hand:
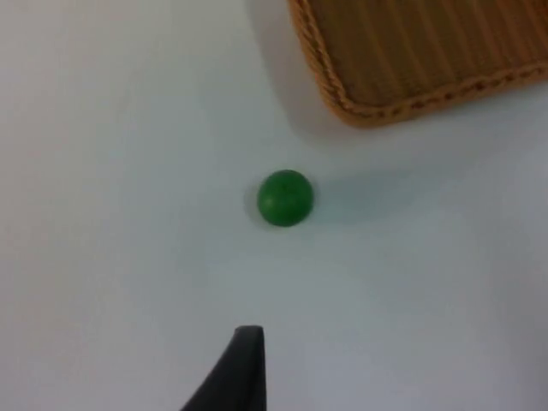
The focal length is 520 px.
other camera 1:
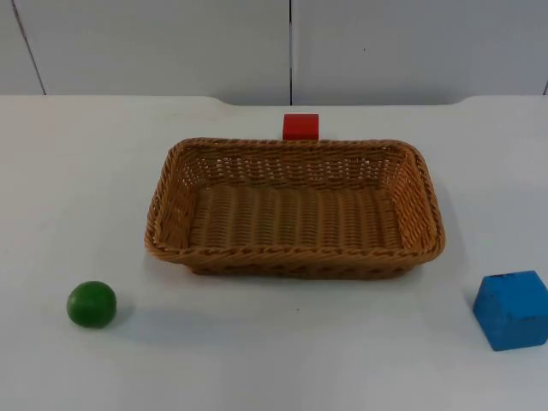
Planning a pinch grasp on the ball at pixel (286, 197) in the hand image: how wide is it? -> 4.2 cm.
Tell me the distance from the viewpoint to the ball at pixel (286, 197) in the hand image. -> 38.0 cm.
